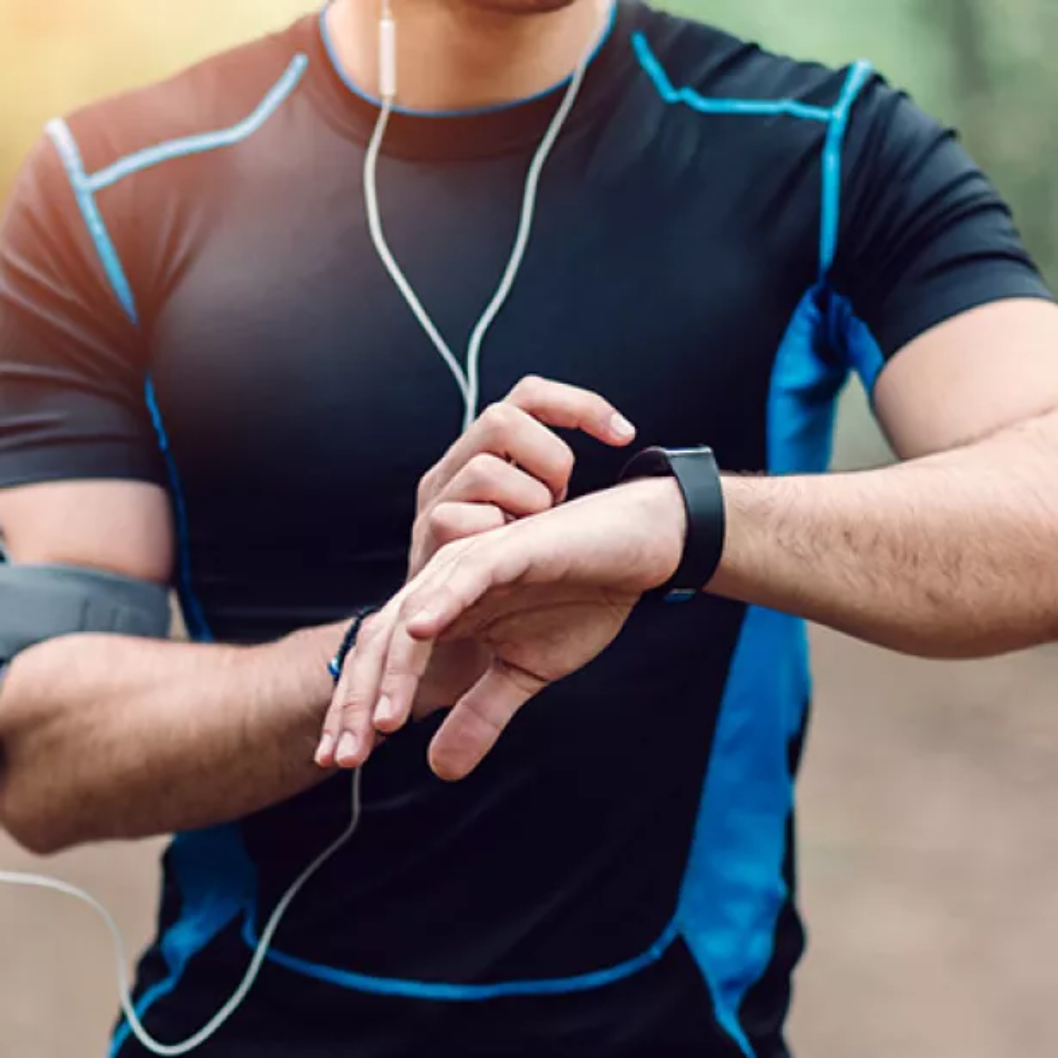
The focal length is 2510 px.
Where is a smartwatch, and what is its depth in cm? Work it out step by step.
Location: (697, 513)
Opposite edges: (678, 449), (701, 590)
Apparent size = sqrt((701 - 678)^2 + (590 - 449)^2) = 143 px
True size: about 6.0 cm
Depth = focal length * true size / apparent size = 2510 * 6.0 / 143 = 105.3 cm
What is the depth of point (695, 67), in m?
1.254
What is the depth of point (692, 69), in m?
1.253
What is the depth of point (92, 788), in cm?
120.5
